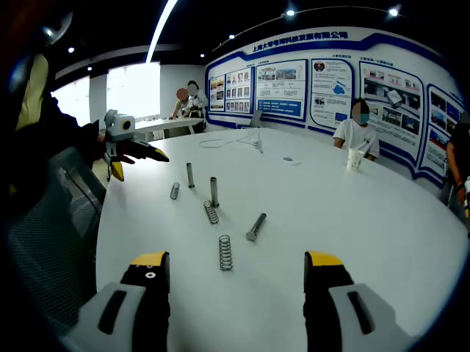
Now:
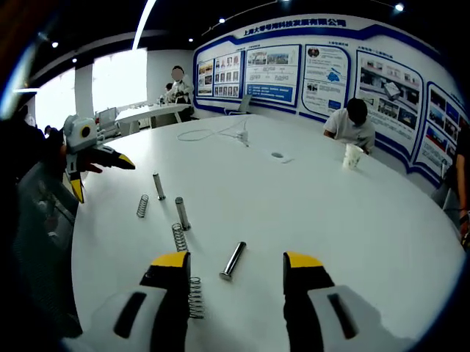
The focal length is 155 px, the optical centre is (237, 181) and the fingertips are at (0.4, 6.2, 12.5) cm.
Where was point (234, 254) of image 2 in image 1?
[258, 220]
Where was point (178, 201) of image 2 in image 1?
[212, 179]
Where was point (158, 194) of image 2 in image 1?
[188, 182]
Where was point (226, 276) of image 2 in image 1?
[252, 235]
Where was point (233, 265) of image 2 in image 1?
[258, 228]
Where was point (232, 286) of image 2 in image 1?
[256, 245]
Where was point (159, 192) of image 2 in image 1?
[190, 180]
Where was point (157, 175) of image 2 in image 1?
[190, 164]
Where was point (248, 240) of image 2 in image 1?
[267, 214]
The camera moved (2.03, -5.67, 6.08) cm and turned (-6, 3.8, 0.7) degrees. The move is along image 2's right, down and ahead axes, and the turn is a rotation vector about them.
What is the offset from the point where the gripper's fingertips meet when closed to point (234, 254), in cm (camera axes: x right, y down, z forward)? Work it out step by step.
In image 1: (258, 220)
Lens distortion: too large to triangulate
Depth by eye: about 18.5 cm
Right of the camera: about -0.4 cm
Down from the camera: about 9.5 cm
From the fingertips = (right, down, depth) - fingertips = (-0.4, 9.5, 18.5) - (0.4, 6.2, 12.5) = (-0.8, 3.3, 6.0) cm
Between the fingers? no
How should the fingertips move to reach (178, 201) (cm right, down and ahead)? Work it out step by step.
In image 1: (212, 179)
Lens distortion: small
Without the rotation = (212, 179) rotated by (6, -3.8, -0.7) degrees = (201, 163)
Parallax in y = 163 - 201 = -38 px
Pixels from centre = 163 - 181 = -18 px
Depth = (focal length * move down - pixels from centre * move ahead) / parallax = (155 * (-5.67) - (-18) * 6.08) / (-38) = (-878.85 - (-109.44)) / (-38) = -769.41 / (-38) = 20.2 cm
Right of the camera: about -8.3 cm
Down from the camera: about 2.8 cm
From the fingertips = (right, down, depth) - fingertips = (-8.3, 2.8, 20.2) - (0.4, 6.2, 12.5) = (-8.7, -3.4, 7.7) cm
Between the fingers? no
